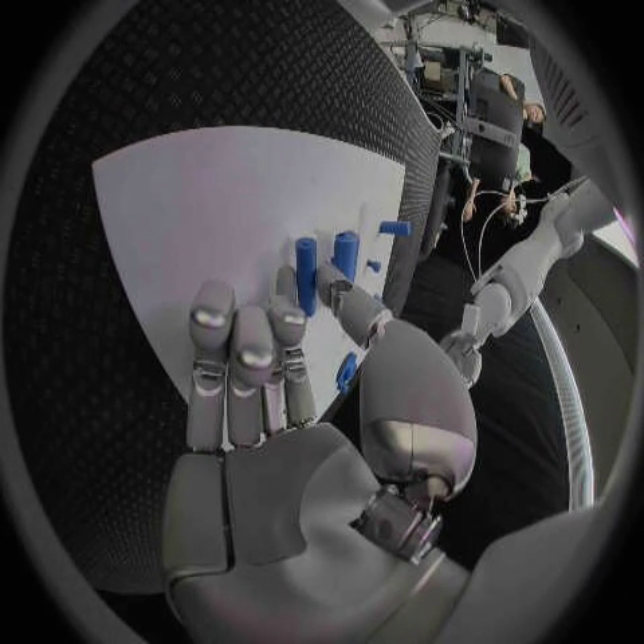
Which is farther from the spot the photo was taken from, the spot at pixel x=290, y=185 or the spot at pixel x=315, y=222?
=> spot at pixel x=315, y=222
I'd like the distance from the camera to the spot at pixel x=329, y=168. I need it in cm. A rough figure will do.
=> 14
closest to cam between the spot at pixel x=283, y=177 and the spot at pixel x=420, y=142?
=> spot at pixel x=283, y=177
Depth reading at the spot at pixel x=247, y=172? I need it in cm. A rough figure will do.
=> 9
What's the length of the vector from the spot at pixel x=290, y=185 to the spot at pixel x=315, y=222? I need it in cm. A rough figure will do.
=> 4
